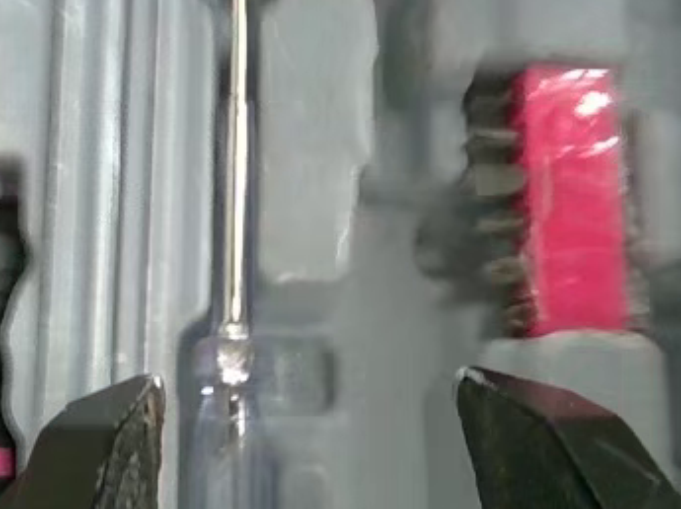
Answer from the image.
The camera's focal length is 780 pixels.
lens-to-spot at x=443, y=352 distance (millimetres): 129
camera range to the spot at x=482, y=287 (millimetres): 132
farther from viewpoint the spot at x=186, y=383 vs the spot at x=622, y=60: spot at x=622, y=60
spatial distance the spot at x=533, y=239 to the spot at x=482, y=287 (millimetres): 12
